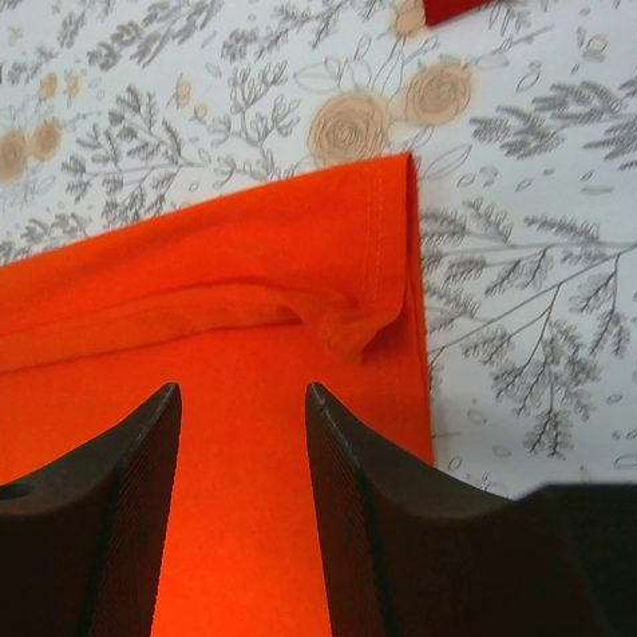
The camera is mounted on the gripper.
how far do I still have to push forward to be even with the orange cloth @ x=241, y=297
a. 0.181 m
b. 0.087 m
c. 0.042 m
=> b.
